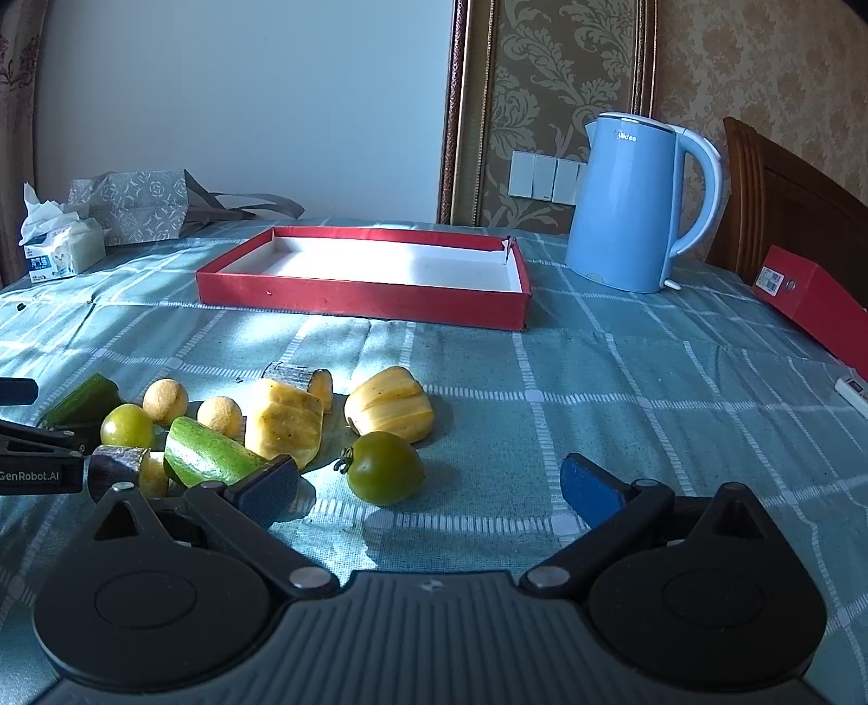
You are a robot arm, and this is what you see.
Prompt: Would you say the green tomato near 384,468 or the red tray near 420,292 is farther from the camera? Use a full sentence.
Response: Comparing the green tomato near 384,468 with the red tray near 420,292, the object at greater depth is the red tray.

Prompt: For the green tomato near 384,468, is its width over 2cm? Return a boolean.
Response: True

Prompt: Camera distance of the blue kettle near 625,243 in centimeters? Use a full sentence.
Response: In this image, the depth of the blue kettle near 625,243 is roughly 46cm.

